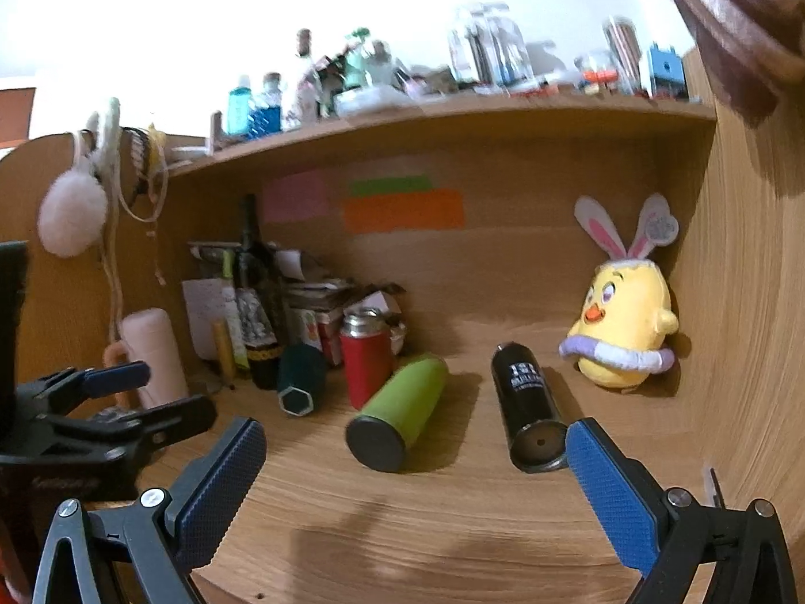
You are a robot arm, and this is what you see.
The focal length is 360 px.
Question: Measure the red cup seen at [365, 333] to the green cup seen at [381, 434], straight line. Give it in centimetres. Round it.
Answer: 13 cm

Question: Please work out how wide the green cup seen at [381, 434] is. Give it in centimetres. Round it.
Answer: 6 cm

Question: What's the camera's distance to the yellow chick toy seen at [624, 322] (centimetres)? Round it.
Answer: 38 cm

